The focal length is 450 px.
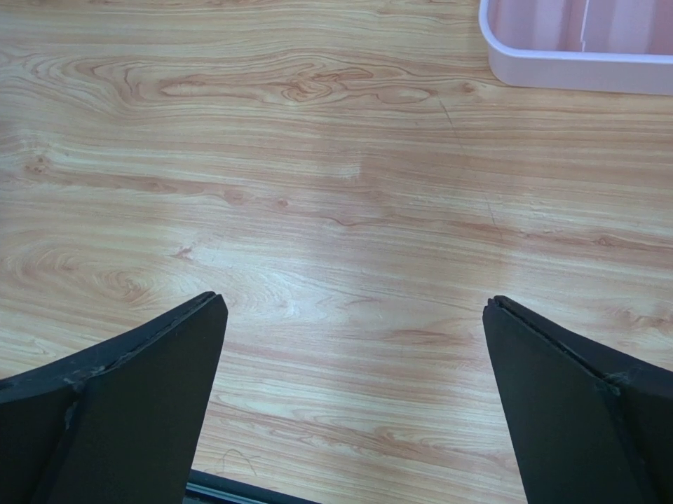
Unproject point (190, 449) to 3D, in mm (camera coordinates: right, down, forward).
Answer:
(-39, 53, 121)

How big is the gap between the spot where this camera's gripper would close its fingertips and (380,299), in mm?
237

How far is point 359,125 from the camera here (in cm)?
38.6

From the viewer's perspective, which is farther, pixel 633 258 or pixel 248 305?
pixel 248 305

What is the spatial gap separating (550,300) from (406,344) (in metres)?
0.12

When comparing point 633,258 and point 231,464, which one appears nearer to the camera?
point 633,258

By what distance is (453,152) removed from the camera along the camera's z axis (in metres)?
0.36

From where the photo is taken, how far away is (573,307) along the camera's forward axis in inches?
13.43

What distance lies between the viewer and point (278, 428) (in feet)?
1.35

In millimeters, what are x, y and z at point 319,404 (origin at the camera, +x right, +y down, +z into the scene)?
(-15, 134, 399)

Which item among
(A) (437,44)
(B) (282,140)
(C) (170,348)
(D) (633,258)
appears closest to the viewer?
(C) (170,348)

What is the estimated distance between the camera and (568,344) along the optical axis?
95 mm

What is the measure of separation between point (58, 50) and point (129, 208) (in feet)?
0.61

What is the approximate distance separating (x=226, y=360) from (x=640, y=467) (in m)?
0.39

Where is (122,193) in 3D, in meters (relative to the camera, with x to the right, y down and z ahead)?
(-0.211, -0.058, 0.453)

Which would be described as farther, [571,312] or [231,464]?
[231,464]

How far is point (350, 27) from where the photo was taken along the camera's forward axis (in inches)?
15.22

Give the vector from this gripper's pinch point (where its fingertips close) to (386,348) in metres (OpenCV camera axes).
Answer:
(0.037, 0.066, 0.233)

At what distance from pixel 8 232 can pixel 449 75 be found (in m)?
0.48

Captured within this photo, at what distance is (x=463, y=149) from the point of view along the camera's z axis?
36.2 centimetres

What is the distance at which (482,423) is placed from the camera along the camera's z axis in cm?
36.1

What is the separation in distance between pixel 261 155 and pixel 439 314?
8.30 inches

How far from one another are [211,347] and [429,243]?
26.1 cm

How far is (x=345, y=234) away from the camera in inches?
15.37

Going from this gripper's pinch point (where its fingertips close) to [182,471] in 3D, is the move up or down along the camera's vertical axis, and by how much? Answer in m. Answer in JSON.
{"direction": "down", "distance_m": 0.040}

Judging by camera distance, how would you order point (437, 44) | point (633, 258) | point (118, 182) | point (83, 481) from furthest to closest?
point (118, 182)
point (437, 44)
point (633, 258)
point (83, 481)

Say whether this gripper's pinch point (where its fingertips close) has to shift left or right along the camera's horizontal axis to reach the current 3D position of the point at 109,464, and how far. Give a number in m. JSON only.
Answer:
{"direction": "left", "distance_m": 0.047}
